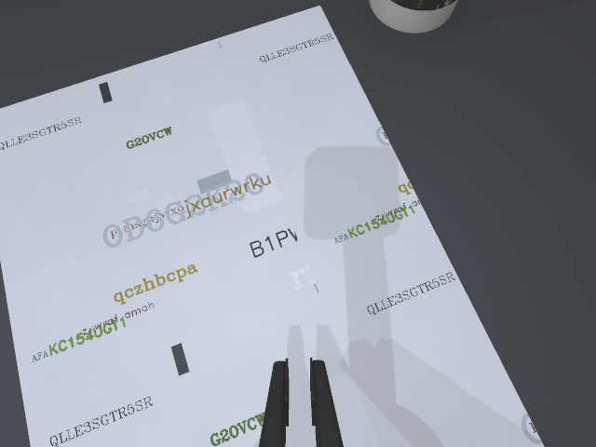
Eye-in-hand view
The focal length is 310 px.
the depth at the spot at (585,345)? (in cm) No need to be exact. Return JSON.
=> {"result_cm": 15}
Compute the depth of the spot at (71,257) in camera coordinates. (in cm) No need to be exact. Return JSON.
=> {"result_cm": 16}
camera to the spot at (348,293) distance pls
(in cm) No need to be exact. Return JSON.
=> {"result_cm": 15}
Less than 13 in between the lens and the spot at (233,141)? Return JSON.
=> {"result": true}
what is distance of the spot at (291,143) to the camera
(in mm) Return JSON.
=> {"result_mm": 172}
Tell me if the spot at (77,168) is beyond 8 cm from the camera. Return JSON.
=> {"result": true}
